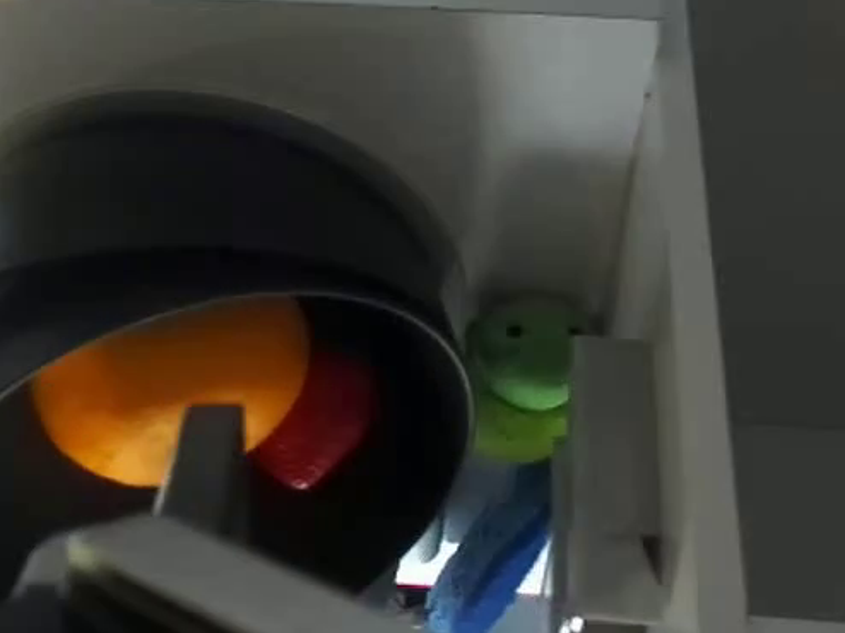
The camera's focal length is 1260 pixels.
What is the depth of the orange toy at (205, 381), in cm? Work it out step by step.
True size ≈ 7.4 cm
Endpoints: (53, 442), (309, 340)
Size in pixels = √((309 - 53)² + (442 - 340)²) = 276 px
Distance from the camera = focal length × true size / size in pixels = 1260 × 7.4 / 276 = 33.8 cm
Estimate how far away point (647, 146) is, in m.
0.319
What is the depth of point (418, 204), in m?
0.362
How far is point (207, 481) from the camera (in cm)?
13.9
